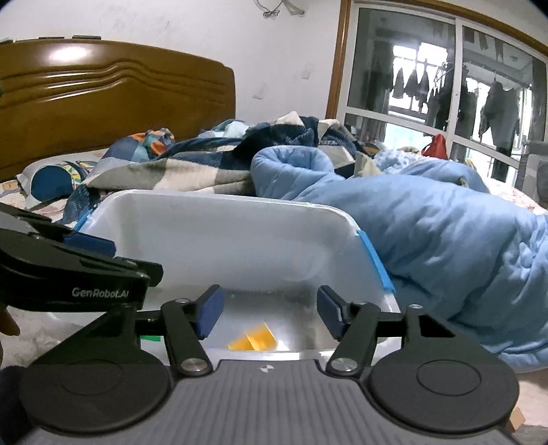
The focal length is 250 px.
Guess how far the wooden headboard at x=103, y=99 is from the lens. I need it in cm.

88.7 cm

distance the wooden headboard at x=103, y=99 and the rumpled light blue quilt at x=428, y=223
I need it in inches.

50.8 in

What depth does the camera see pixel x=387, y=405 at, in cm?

4.0 cm

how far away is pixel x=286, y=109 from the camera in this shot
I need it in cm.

218.9 cm

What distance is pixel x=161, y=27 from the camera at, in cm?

103.1 cm

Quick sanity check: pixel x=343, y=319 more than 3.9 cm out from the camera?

Yes

